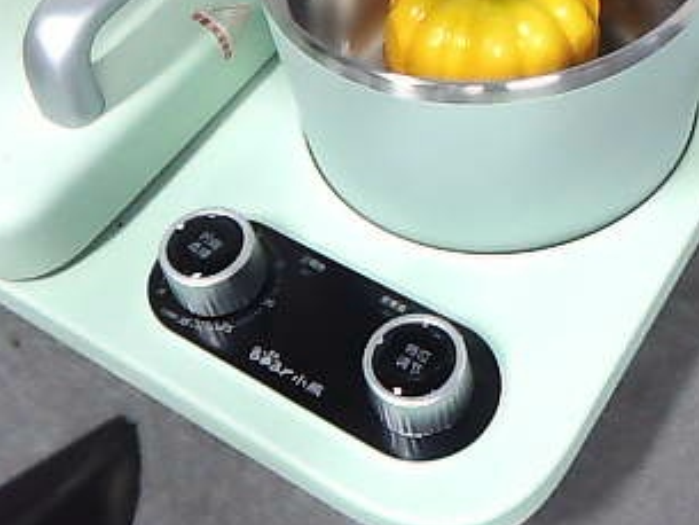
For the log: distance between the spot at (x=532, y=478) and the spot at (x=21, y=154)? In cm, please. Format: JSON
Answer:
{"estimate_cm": 20.8}
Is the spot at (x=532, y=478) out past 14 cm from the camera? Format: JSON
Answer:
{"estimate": true}
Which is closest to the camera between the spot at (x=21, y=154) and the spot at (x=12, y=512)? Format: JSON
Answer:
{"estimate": "spot at (x=12, y=512)"}
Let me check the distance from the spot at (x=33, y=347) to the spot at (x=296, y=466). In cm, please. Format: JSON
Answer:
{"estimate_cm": 15.7}
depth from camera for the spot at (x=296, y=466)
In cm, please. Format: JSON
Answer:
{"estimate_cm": 32.9}
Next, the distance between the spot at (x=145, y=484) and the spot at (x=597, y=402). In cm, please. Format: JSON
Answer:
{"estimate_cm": 17.1}
